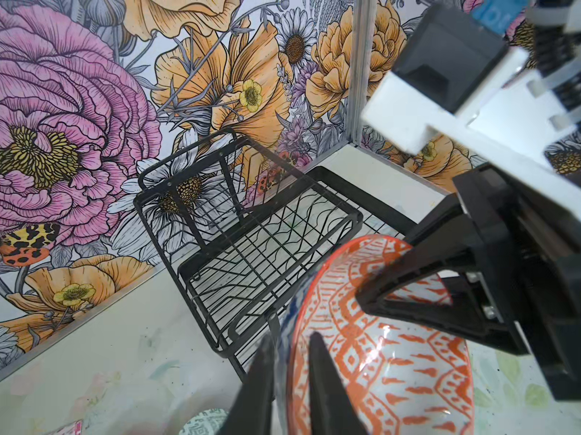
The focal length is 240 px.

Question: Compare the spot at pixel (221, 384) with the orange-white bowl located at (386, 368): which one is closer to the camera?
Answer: orange-white bowl located at (386, 368)

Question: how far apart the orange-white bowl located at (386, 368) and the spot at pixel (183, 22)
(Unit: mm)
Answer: 513

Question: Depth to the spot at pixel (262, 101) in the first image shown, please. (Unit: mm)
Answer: 561

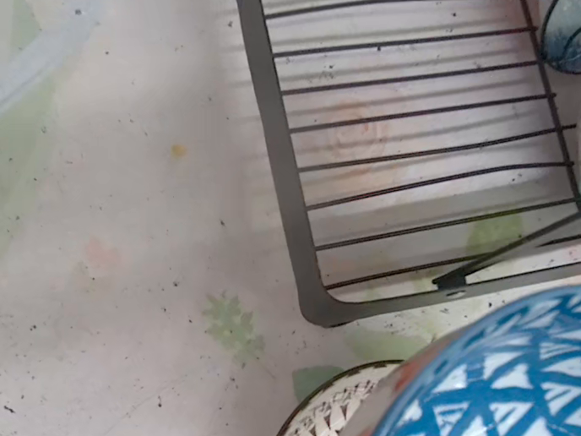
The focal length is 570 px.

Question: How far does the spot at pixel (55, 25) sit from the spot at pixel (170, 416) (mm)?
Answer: 181

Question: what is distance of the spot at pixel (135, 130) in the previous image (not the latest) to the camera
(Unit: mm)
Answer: 430

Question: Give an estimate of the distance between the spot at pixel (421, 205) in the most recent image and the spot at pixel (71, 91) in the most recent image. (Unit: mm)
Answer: 177

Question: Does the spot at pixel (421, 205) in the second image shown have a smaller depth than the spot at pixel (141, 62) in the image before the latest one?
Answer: Yep.

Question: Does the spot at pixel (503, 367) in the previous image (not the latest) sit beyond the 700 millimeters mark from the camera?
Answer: Nope.

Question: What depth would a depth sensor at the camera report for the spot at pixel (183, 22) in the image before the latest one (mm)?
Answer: 393

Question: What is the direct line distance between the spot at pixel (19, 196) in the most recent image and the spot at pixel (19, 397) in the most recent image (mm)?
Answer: 83

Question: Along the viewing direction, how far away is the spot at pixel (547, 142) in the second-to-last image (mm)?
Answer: 91

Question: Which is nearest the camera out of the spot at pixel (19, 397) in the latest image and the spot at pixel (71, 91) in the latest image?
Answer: spot at pixel (19, 397) in the latest image

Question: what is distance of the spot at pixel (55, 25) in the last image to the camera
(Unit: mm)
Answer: 289

